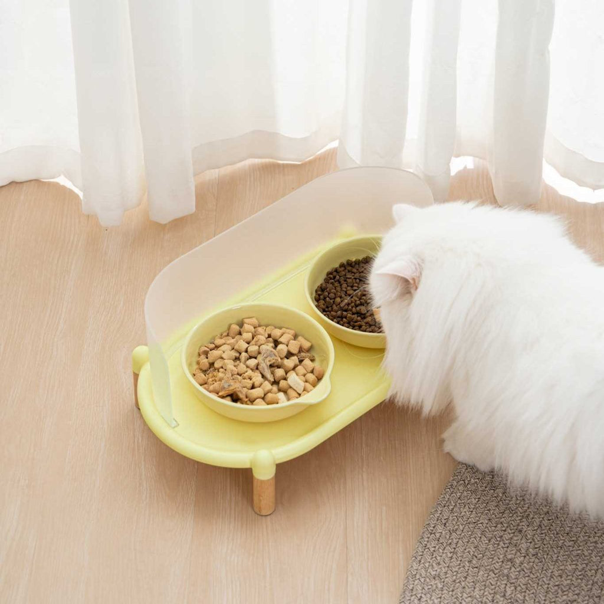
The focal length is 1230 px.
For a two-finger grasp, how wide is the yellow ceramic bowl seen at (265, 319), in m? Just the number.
0.139
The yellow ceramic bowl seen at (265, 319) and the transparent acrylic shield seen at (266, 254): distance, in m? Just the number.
0.074
